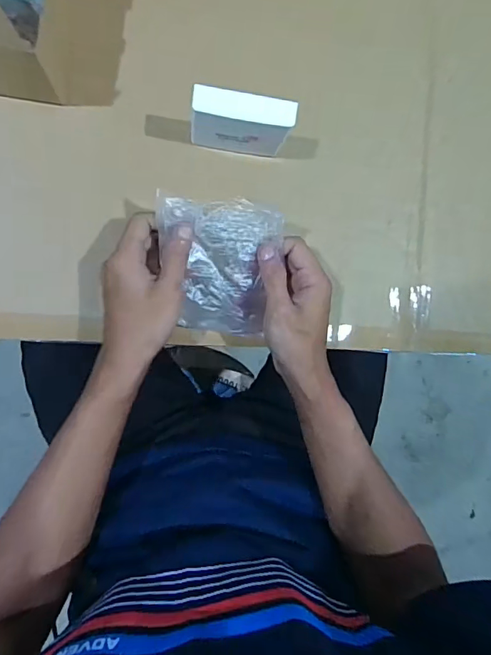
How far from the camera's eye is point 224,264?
412 mm

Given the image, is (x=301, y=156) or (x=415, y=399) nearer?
(x=301, y=156)

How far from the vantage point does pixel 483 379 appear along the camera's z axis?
4.469 feet

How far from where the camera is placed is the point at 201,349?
0.913 m

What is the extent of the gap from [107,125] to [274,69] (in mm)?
179

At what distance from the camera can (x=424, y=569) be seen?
0.422 metres

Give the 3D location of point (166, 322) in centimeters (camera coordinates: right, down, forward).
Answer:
(-6.5, -0.4, 38.5)

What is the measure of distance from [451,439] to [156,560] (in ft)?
3.928

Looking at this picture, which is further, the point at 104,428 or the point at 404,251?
the point at 404,251

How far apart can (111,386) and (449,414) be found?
4.071ft

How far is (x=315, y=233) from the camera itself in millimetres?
484

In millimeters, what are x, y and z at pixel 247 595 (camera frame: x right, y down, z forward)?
(2, 195, 337)

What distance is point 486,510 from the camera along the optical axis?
1.427 meters

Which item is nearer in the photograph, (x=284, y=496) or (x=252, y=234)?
(x=252, y=234)

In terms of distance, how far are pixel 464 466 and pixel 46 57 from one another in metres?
1.443

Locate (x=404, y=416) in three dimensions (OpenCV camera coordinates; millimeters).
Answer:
(466, 260, 1359)

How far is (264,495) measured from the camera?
465 mm

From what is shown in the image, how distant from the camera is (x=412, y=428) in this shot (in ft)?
4.467

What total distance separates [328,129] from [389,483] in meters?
0.359

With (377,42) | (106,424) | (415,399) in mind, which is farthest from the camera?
(415,399)

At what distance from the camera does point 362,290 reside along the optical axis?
50.0cm

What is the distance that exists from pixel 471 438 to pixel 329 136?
120.8 centimetres

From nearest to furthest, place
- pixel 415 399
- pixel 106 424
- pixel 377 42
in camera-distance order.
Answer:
pixel 106 424, pixel 377 42, pixel 415 399
